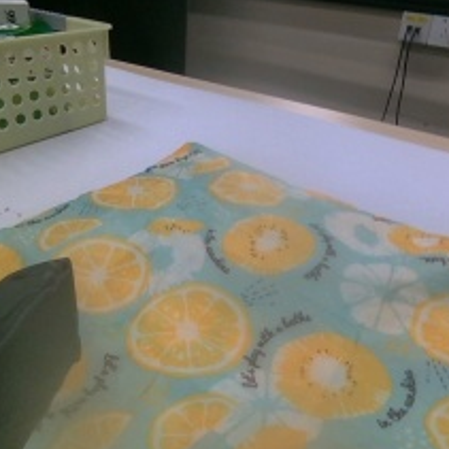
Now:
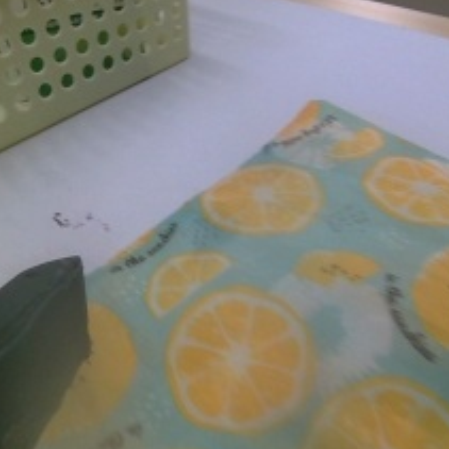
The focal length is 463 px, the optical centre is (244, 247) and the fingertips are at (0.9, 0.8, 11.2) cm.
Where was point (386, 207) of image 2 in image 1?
[219, 196]
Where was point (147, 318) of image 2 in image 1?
[36, 251]
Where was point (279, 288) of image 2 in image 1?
[133, 237]
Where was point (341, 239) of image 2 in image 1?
[183, 212]
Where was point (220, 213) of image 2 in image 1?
[102, 199]
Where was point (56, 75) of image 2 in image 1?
out of view
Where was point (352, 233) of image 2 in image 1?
[192, 209]
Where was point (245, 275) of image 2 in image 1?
[111, 230]
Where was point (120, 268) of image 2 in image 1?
[22, 225]
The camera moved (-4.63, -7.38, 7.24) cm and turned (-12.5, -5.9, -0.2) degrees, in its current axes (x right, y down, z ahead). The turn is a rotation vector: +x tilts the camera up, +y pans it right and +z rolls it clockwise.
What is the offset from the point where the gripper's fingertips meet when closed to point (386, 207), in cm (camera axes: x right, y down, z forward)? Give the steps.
Match in image 1: (219, 196)
Lens distortion: small
With the camera's turn undone = (219, 196) rotated by (12.5, 5.9, 0.2) degrees = (267, 89)
Parallax in x = 267 - 386 = -119 px
Pixels from centre = 267 - 244 = 23 px
Depth = (focal length * move right - pixels from centre * move ahead) / parallax = (463 * (-4.63) - 23 * 7.24) / (-119) = (-2143.69 - 166.52) / (-119) = -2310.21 / (-119) = 19.4 cm
Right of the camera = (x - centre x) * depth / focal length = (386 - 244) * 19.4 / 463 = 5.9 cm
Down from the camera = (y - centre y) * depth / focal length = (207 - 247) * 19.4 / 463 = -1.7 cm
From the fingertips = (right, down, depth) - fingertips = (5.9, -1.7, 19.4) - (0.9, 0.8, 11.2) = (5.0, -2.5, 8.2) cm
Between the fingers? no
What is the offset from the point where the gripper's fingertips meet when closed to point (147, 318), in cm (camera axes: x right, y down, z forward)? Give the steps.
Match in image 1: (36, 251)
Lens distortion: small
With the camera's turn undone = (36, 251) rotated by (12.5, 5.9, 0.2) degrees = (87, 150)
Parallax in y = 150 - 318 = -168 px
Pixels from centre = 150 - 247 = -97 px
Depth = (focal length * move down - pixels from centre * move ahead) / parallax = (463 * (-7.38) - (-97) * 7.24) / (-168) = (-3416.94 - (-702.28)) / (-168) = -2714.66 / (-168) = 16.2 cm
Right of the camera = (x - centre x) * depth / focal length = (147 - 244) * 16.2 / 463 = -3.4 cm
Down from the camera = (y - centre y) * depth / focal length = (318 - 247) * 16.2 / 463 = 2.5 cm
From the fingertips = (right, down, depth) - fingertips = (-3.4, 2.5, 16.2) - (0.9, 0.8, 11.2) = (-4.3, 1.7, 5.0) cm
Between the fingers? no
